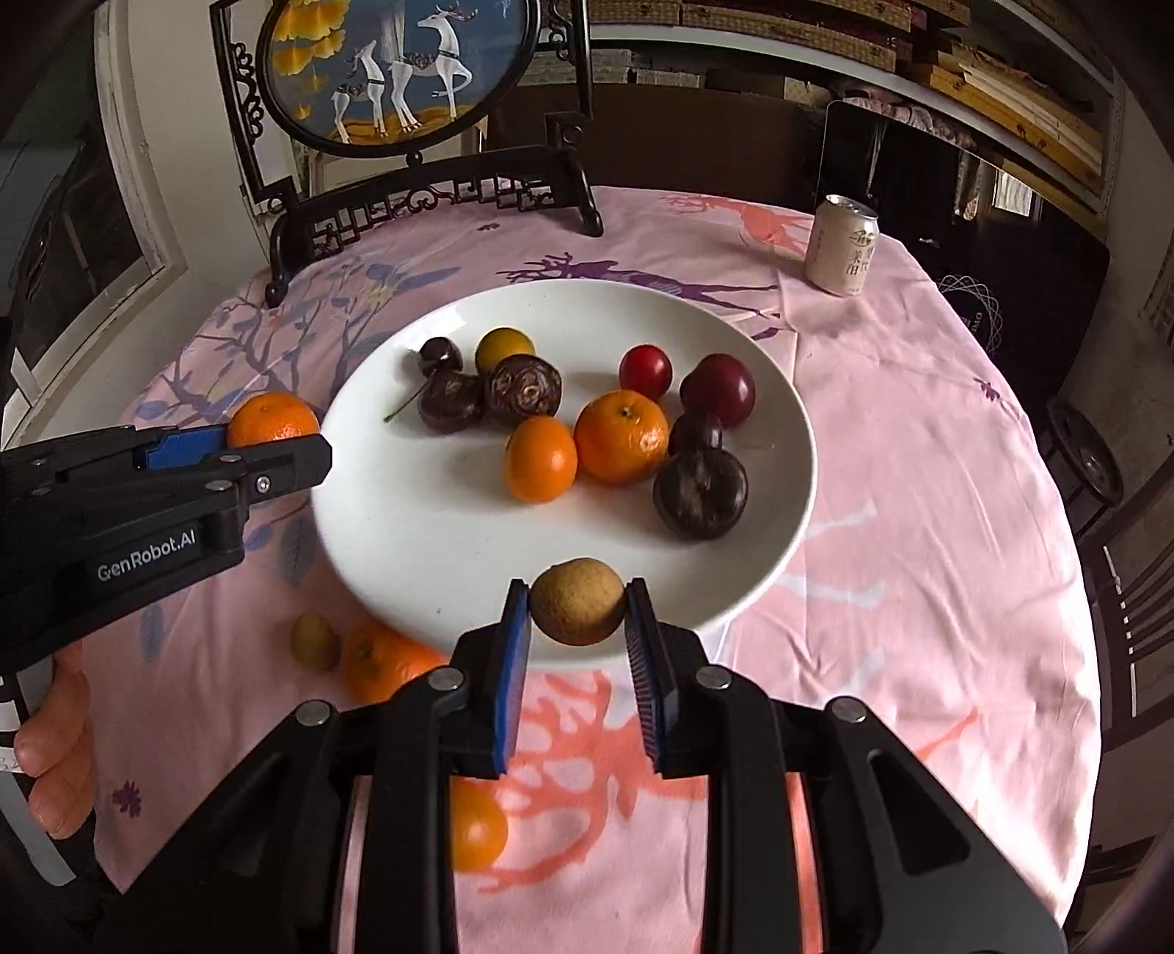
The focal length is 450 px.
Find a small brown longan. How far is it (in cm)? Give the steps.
Pixel: (577, 601)
Opposite edges: (530, 602), (624, 602)
Size in the image = 624 - 530 = 94 px
Actual size ≈ 2.4 cm
Depth = focal length * actual size / size in the image = 450 * 2.4 / 94 = 11.5 cm
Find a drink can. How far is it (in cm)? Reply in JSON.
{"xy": [841, 245], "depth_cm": 31.8}
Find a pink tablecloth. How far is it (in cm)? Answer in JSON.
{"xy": [916, 514], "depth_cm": 20.5}
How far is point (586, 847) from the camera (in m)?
0.128
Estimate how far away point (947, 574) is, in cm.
18.0
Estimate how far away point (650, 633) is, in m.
0.090
